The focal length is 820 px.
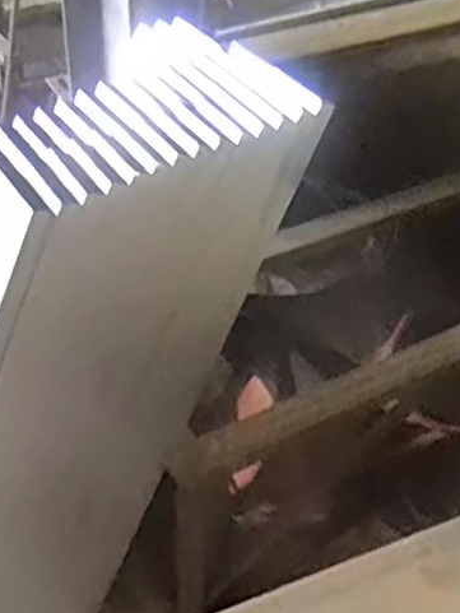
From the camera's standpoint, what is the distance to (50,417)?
2.615 ft

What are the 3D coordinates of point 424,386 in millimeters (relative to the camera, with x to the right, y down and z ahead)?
(330, 131, 1442)

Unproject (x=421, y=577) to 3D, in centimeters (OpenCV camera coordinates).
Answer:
(16.2, 22.8, 74.2)

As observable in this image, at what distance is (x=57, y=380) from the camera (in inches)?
30.41

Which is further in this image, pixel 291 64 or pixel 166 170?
pixel 291 64

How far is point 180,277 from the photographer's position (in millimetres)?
782

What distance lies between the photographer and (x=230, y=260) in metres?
0.802

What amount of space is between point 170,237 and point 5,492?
1.027 feet

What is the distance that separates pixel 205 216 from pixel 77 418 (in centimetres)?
24.2

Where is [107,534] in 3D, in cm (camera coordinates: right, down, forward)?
(-13.9, 25.3, 95.6)

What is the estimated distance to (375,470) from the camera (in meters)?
1.480

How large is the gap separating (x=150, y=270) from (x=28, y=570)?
0.397 m

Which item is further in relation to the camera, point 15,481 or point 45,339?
point 15,481

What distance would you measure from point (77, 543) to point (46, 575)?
53 millimetres

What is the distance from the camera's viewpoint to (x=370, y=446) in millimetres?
1469

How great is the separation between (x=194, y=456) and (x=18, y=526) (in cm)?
20.3

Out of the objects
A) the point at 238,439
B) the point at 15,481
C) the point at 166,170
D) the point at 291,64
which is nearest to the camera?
the point at 166,170

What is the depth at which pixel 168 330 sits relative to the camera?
81.5cm

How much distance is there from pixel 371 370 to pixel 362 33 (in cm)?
72.7

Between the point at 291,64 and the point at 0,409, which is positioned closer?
the point at 0,409

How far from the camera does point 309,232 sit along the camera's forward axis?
1236 millimetres

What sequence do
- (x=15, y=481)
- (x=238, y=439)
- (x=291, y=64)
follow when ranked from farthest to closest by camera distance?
(x=291, y=64) > (x=238, y=439) > (x=15, y=481)

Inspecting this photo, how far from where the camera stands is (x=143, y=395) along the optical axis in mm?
853
